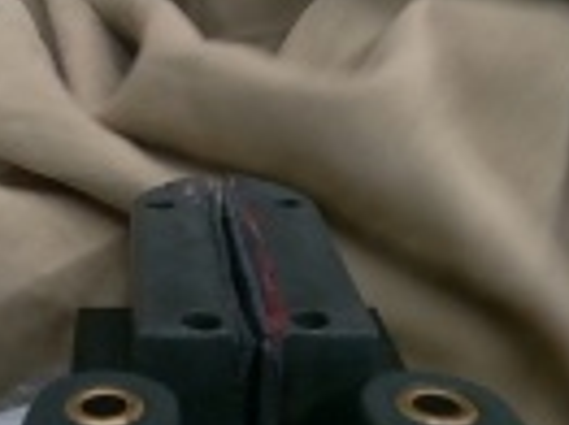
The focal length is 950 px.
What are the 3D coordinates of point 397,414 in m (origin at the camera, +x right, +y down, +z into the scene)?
(0.008, 0.015, 0.072)

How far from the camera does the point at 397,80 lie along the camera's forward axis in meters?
0.110

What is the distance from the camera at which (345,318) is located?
0.272 feet

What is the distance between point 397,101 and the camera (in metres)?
0.109

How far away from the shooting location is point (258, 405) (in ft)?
0.266

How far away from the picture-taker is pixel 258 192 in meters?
0.108

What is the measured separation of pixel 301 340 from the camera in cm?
8.0

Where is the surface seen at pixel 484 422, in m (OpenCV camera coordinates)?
(0.014, 0.015, 0.072)

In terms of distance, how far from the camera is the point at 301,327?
3.28 inches

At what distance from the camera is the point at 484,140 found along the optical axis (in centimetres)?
12.0

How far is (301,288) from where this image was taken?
0.087 m

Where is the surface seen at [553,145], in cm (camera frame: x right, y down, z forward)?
(3.2, -0.8, 12.2)
